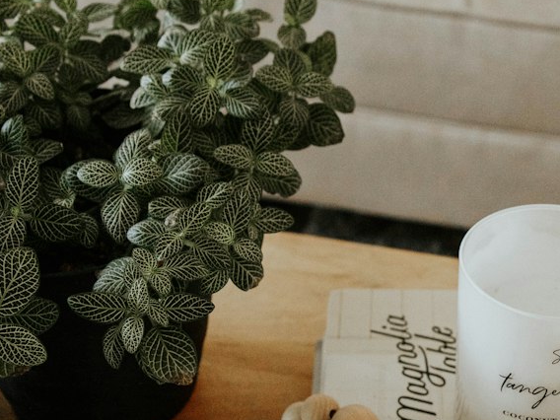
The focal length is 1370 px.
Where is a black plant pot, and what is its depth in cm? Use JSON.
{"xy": [91, 381], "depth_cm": 61.4}
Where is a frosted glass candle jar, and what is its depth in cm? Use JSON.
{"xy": [542, 340], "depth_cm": 55.0}
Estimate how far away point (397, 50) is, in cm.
102.7
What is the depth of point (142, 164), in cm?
55.1
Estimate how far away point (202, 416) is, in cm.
67.6
